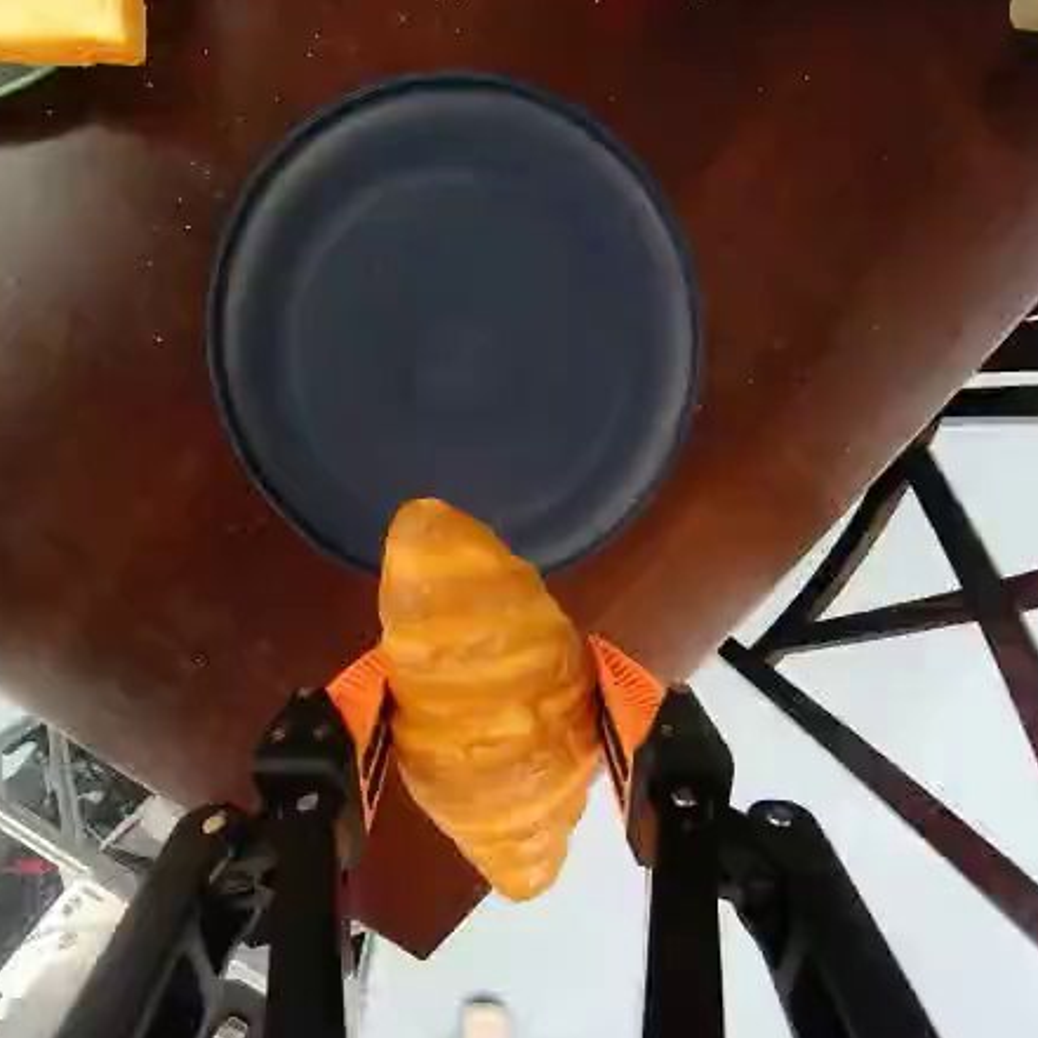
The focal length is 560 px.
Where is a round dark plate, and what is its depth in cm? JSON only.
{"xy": [455, 318], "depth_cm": 30.2}
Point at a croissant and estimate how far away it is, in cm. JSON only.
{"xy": [486, 660], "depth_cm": 15.1}
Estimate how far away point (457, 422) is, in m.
0.31
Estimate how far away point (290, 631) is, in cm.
34.2
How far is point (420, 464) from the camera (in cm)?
31.9
